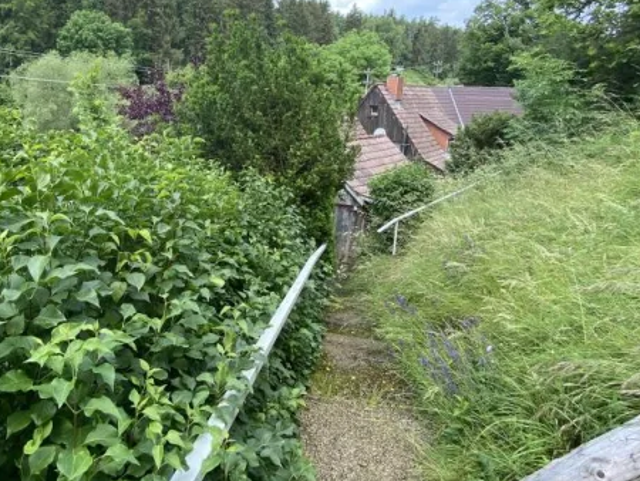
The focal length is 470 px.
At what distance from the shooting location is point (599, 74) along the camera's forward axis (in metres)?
7.51

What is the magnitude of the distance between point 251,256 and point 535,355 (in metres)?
1.45

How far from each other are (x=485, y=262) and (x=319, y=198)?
2021 millimetres

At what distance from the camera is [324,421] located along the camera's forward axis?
2.70 meters

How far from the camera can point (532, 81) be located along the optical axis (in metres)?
7.99

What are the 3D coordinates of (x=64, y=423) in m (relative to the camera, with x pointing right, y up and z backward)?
(-0.58, -0.41, -1.03)

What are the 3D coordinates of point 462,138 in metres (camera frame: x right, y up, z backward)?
(3.70, 2.85, -13.64)

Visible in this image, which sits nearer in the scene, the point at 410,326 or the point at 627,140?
the point at 410,326

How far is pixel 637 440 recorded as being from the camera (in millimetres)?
1969

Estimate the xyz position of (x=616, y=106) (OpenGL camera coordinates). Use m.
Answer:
(3.82, 1.85, -7.06)

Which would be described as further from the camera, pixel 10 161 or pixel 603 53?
pixel 603 53

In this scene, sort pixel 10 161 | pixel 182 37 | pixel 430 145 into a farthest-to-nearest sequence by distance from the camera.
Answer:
pixel 182 37 → pixel 430 145 → pixel 10 161

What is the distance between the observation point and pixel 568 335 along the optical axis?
263cm

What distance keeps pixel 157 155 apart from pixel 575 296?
8.27 ft

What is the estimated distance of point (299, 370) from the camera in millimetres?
3032

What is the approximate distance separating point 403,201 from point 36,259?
9277 millimetres

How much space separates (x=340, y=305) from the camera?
4.94 meters

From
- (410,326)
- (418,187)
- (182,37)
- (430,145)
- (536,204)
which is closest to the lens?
(410,326)

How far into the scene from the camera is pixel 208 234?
1.99m

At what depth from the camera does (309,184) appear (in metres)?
4.93

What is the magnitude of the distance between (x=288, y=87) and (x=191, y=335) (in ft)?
12.7

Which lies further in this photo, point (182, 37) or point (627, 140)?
point (182, 37)

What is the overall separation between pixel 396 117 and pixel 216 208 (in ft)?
66.2
